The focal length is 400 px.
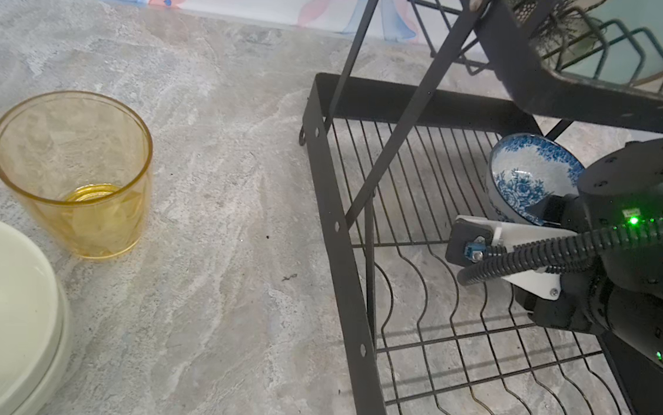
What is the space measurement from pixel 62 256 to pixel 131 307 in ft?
0.20

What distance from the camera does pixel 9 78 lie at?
37.5 centimetres

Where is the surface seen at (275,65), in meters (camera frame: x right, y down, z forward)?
(-0.064, -0.156, 0.486)

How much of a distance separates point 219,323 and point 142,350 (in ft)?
0.18

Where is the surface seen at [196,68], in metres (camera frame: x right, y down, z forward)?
(-0.142, -0.138, 0.446)

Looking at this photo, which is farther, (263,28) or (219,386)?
(263,28)

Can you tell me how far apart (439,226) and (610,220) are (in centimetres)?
22.7

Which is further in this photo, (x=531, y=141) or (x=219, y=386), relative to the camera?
(x=531, y=141)

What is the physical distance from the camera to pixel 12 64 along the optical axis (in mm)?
382

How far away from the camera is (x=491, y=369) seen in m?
0.35

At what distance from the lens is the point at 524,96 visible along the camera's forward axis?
156 mm

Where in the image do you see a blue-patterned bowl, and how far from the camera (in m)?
(529, 177), 0.438 m

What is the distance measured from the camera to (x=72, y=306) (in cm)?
29.1

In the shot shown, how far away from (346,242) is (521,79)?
0.17 metres

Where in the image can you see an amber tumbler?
[74, 170]

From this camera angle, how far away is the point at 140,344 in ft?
0.95

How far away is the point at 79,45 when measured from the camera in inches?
16.40

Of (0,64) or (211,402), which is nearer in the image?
(211,402)

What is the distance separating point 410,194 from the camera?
0.43m
